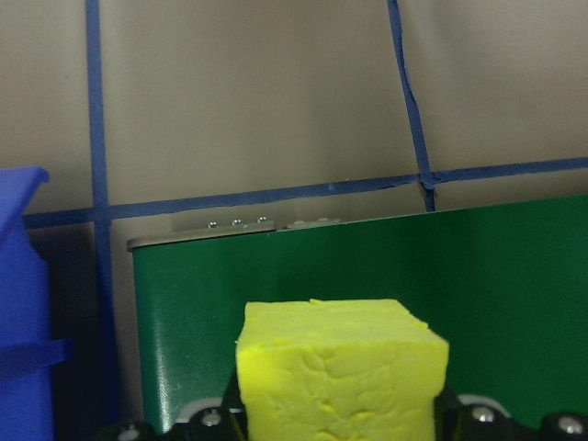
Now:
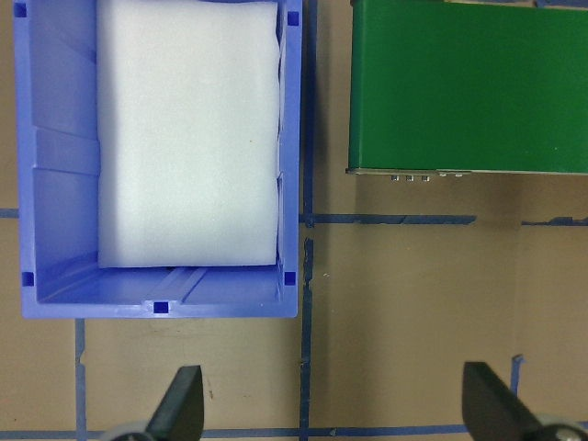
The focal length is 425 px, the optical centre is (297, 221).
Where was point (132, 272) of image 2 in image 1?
out of view
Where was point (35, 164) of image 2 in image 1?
out of view
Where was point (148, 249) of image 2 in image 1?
out of view
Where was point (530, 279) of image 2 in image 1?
out of view
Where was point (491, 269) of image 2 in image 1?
out of view
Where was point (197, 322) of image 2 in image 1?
out of view
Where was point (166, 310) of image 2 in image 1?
out of view
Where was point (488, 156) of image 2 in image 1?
out of view
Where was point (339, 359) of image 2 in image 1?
out of view
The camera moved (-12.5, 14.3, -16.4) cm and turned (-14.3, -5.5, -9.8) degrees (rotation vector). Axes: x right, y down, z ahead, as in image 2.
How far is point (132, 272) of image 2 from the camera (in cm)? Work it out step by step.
Same point in image 1: out of view, so can't triangulate
Depth ≈ 41.3 cm
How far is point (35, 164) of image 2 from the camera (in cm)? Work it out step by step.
Same point in image 1: out of view, so can't triangulate
Depth ≈ 31.2 cm
